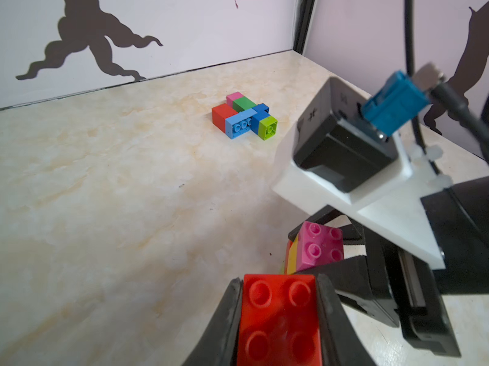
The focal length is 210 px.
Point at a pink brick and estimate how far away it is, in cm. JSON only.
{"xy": [320, 245], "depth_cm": 15.2}
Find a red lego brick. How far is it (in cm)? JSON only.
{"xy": [279, 323], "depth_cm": 7.5}
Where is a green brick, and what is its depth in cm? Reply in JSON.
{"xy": [267, 128], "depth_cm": 38.7}
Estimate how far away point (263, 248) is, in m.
0.27
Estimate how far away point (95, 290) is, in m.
0.21
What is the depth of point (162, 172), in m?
0.31
